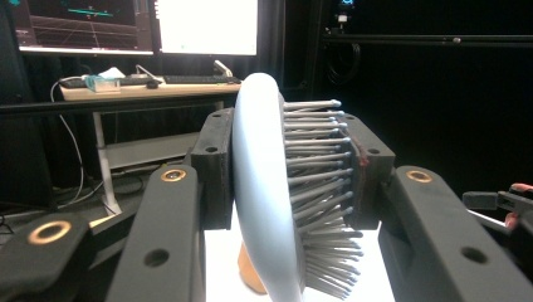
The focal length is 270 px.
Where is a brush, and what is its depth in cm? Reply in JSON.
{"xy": [273, 191], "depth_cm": 7.9}
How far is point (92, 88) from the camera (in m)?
1.145
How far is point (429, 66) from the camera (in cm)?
116.8
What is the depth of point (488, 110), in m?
1.018
